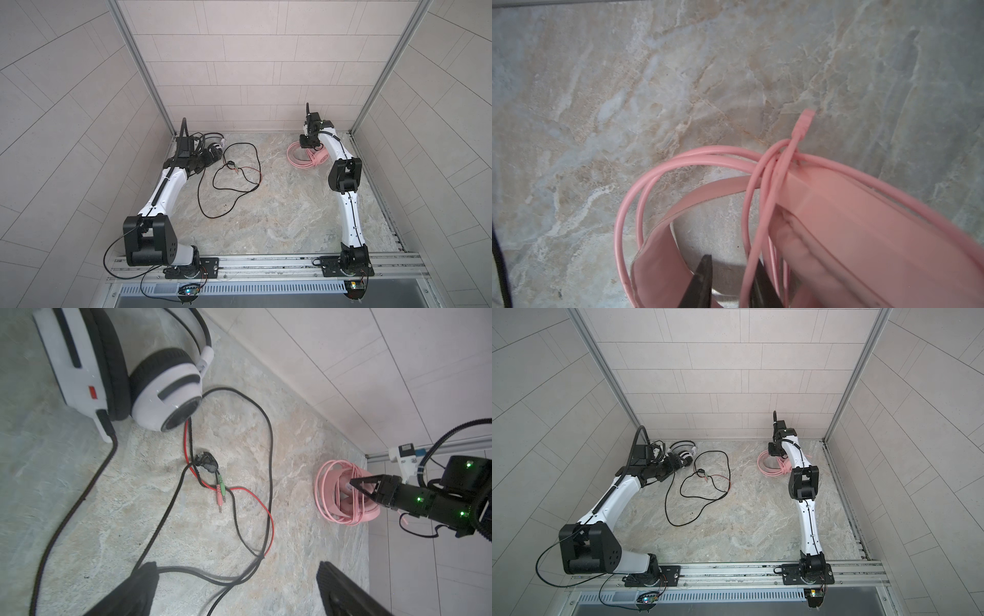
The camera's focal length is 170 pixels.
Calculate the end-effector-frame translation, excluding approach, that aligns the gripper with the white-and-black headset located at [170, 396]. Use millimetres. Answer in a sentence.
The planar move that aligns the end effector with the white-and-black headset located at [170, 396] is 70 mm to the left and 73 mm up.
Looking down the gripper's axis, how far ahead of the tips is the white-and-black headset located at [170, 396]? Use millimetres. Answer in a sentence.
To be level with the white-and-black headset located at [170, 396], the gripper must still advance 139 mm.
